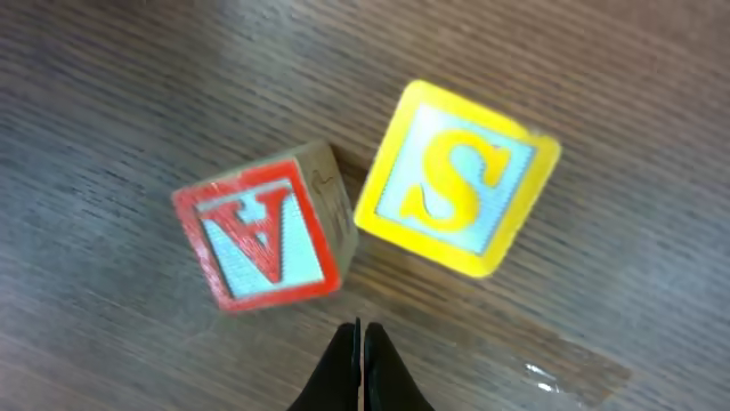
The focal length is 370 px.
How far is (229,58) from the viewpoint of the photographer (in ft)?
0.315

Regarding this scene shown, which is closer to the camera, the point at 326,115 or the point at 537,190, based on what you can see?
the point at 537,190

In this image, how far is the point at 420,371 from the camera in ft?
0.379

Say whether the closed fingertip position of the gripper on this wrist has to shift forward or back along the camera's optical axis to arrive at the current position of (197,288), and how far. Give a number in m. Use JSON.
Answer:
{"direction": "forward", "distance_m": 0.023}

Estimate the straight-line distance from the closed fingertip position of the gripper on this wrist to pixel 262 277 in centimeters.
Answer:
3.2

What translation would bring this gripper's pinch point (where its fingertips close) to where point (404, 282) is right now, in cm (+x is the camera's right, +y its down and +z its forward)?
(1.3, -1.2, 1.3)

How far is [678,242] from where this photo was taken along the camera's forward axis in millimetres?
95

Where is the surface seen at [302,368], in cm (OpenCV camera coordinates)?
(-1.9, 5.4, 12.1)

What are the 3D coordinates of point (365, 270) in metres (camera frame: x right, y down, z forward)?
(0.001, 0.019, 0.108)

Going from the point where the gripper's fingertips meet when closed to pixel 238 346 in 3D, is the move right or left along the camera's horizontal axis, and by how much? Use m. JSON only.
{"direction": "left", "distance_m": 0.040}

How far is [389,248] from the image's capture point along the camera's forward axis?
10.5cm

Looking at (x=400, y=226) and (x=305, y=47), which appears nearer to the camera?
(x=400, y=226)

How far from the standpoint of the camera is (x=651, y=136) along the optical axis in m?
0.089

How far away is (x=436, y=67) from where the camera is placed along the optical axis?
90mm

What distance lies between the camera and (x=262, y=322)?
0.118 metres

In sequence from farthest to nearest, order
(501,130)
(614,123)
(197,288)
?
(197,288)
(614,123)
(501,130)

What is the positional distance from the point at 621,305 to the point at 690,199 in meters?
0.033

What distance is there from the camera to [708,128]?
0.284 ft

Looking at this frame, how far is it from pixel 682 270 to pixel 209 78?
0.135m

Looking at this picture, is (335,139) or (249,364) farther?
(249,364)

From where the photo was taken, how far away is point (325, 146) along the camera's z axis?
9.5 cm

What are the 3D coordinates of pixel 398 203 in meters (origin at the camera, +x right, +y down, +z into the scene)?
(0.007, 0.000, 0.070)

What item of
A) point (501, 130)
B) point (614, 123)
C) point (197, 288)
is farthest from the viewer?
point (197, 288)

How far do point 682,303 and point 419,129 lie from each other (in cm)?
9.2

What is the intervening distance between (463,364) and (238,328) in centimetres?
7.2

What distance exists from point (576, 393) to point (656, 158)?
0.072 metres

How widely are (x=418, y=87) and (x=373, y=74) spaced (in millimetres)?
32
